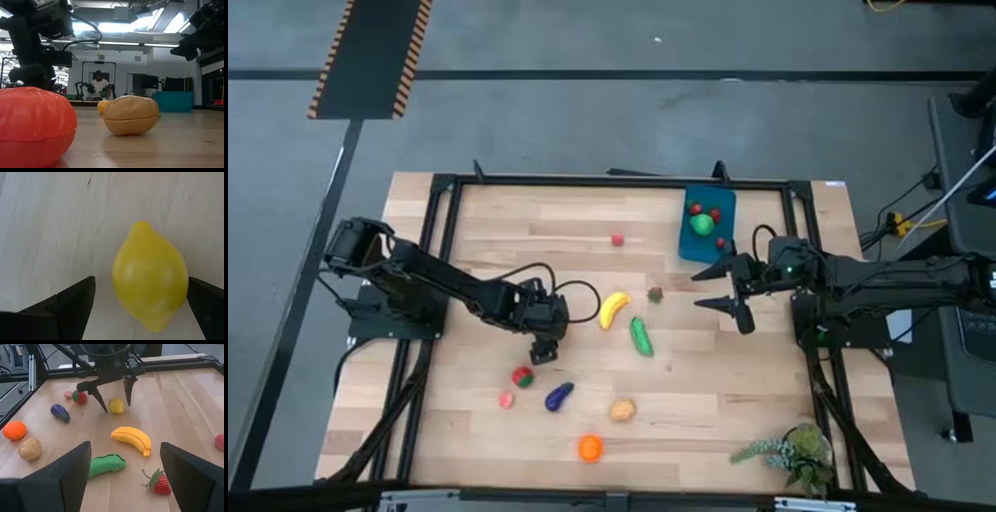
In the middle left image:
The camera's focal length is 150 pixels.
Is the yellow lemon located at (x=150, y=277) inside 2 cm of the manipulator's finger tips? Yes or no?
No.
